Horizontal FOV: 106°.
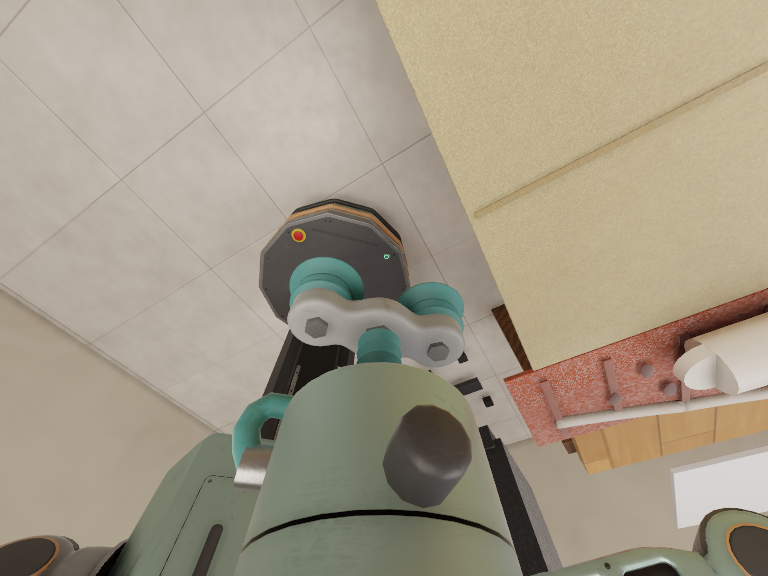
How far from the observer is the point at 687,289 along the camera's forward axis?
20.57 inches

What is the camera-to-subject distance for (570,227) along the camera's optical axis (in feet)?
1.502

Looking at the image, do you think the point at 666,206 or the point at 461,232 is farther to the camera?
the point at 461,232

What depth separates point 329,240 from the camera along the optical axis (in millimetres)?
993

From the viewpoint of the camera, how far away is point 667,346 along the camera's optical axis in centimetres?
59.4

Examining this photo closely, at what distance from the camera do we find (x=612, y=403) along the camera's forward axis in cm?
66.8

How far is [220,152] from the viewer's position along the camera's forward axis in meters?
1.076

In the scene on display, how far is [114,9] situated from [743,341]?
5.642 ft

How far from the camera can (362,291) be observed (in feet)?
0.425

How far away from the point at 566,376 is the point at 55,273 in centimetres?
204.0

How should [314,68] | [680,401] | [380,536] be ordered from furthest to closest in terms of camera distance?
[314,68]
[680,401]
[380,536]

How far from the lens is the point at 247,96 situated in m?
0.986

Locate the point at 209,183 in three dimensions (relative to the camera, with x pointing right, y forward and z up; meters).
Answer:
(-0.678, 1.134, 0.406)

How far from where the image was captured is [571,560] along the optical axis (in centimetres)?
154.2

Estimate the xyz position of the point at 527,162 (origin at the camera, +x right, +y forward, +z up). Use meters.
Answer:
(0.200, 0.407, 0.175)

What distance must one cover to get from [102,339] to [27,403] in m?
0.359

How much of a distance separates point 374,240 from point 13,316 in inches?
69.82

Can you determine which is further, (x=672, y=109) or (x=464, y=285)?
(x=464, y=285)

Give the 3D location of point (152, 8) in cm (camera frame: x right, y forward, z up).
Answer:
(-68.8, 86.8, 83.1)

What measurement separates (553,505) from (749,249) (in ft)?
6.237

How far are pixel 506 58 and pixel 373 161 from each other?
0.802m

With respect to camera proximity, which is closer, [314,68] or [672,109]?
[672,109]

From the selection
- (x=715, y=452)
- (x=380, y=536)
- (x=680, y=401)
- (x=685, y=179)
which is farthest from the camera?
(x=715, y=452)
